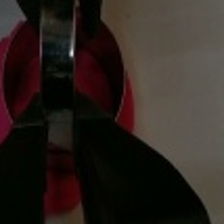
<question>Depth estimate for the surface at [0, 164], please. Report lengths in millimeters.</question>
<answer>Around 95 mm.</answer>
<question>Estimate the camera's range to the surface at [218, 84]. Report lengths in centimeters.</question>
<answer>Around 17.1 cm.</answer>
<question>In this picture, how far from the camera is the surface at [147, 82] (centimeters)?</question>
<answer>Around 16.5 cm.</answer>
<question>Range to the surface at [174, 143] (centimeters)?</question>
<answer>Around 16.3 cm.</answer>
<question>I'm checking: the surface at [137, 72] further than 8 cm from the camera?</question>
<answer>Yes.</answer>
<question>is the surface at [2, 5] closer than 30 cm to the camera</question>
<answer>Yes.</answer>
